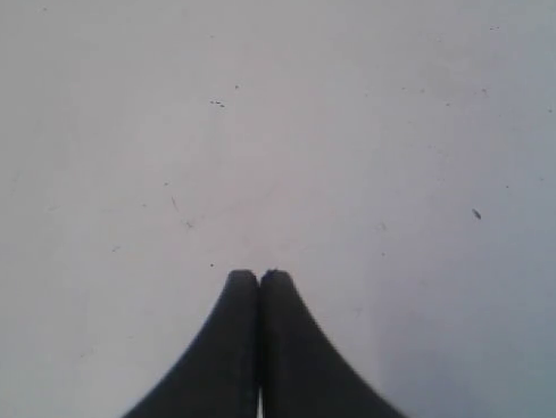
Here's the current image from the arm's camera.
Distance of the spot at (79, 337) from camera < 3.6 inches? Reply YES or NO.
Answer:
NO
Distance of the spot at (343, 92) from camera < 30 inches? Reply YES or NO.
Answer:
YES
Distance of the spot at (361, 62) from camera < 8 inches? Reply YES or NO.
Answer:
NO
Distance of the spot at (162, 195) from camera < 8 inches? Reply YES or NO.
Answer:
NO
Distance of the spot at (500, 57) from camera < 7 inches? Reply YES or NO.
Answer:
NO
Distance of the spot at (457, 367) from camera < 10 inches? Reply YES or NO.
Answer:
YES
